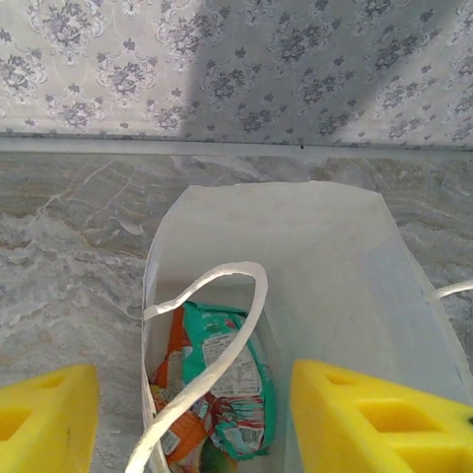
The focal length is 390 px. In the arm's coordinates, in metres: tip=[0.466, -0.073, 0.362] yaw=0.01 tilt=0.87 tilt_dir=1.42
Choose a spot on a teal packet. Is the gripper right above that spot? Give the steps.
Teal packet: at (228, 384)
Where the gripper would land: (129, 397)
Gap right in the image ≈ 0.081 m
Gap up in the image ≈ 0.010 m
Image right, in the arm's axes = (cos(yaw), sin(yaw)) = (cos(0.01), sin(0.01)) = (1.000, 0.010)
Image up, in the arm's axes = (-sin(yaw), cos(yaw)) = (-0.010, 1.000)
Move = gap right * image right + gap up * image up = 0.081 * (1.000, 0.010) + 0.010 * (-0.010, 1.000) = (0.081, 0.011) m
Target = tip + move = (0.466, -0.073) + (0.081, 0.011) = (0.547, -0.062) m
Distance to move = sqrt(0.081^2 + 0.011^2) = 0.082 m
Lined up (within 0.02 m)? 0.082 >= 0.02, so no
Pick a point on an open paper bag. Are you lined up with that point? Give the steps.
Open paper bag: at (339, 286)
Where the gripper would land: (129, 397)
Gap right in the image ≈ 0.136 m
Gap up in the image ≈ 0.073 m
Image right, in the arm's axes = (cos(yaw), sin(yaw)) = (cos(0.01), sin(0.01)) = (1.000, 0.010)
Image up, in the arm's axes = (-sin(yaw), cos(yaw)) = (-0.010, 1.000)
Move = gap right * image right + gap up * image up = 0.136 * (1.000, 0.010) + 0.073 * (-0.010, 1.000) = (0.135, 0.074) m
Target = tip + move = (0.466, -0.073) + (0.135, 0.074) = (0.601, 0.001) m
Distance to move = sqrt(0.135^2 + 0.074^2) = 0.154 m
Lined up (within 0.02 m)? 0.154 >= 0.02, so no
